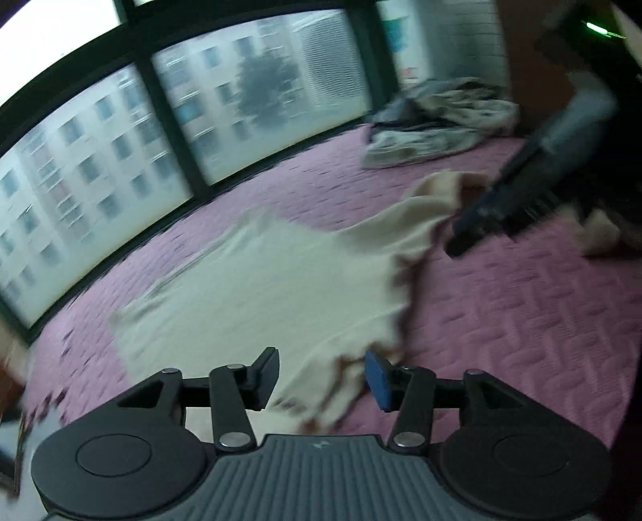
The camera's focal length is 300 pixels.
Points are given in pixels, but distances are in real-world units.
<question>How much distance lies between pixel 527,244 and pixel 571,294, point to point?</question>
<answer>7.8 centimetres</answer>
<question>Checking: how far is pixel 363,328 from pixel 536,315?</question>
<answer>13.9 centimetres</answer>
<question>Estimate depth: pixel 527,244.</question>
<answer>24.8 centimetres</answer>
<question>Tell me the distance between the camera and pixel 536,315.</question>
<answer>18.8 centimetres</answer>
<question>Figure out whether pixel 154,411 or pixel 571,294 is nearer the camera.</question>
<answer>pixel 154,411</answer>
